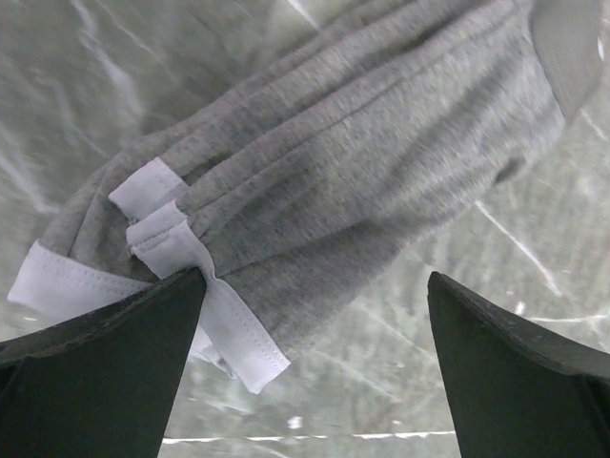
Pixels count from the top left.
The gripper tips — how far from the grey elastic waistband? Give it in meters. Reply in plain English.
0.168 m, roughly.
